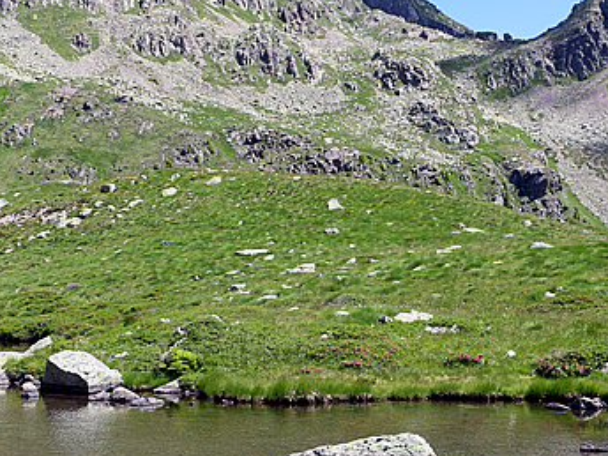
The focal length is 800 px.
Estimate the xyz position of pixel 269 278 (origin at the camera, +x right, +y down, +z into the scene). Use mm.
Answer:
(-2167, 3262, 51648)

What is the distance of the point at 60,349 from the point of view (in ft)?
120

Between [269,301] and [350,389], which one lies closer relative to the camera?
[350,389]

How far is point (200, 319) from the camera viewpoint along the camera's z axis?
127ft

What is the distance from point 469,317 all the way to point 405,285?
27.4ft

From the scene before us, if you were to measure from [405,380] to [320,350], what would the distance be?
4541 millimetres

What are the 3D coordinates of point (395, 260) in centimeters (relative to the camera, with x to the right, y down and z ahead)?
(617, 222, 5358)

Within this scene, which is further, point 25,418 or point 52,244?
point 52,244

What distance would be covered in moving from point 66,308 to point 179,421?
90.2ft

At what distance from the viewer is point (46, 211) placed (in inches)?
3060

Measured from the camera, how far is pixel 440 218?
210 feet

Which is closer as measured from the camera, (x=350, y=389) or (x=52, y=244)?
(x=350, y=389)

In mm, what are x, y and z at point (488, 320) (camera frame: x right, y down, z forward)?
(9033, 4533, 38748)

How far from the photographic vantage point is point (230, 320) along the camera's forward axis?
39328 millimetres

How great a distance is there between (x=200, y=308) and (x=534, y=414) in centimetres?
2299

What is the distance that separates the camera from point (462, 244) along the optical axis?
2228 inches

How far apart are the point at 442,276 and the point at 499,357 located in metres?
17.0

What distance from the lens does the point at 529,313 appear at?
40.5 meters

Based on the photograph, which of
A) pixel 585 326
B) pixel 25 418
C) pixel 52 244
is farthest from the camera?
pixel 52 244

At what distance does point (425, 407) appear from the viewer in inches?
1119

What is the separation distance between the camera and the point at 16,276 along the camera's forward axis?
6223 cm

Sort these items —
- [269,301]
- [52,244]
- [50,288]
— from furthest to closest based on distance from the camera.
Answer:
[52,244] → [50,288] → [269,301]

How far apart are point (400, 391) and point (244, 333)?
8.56 meters
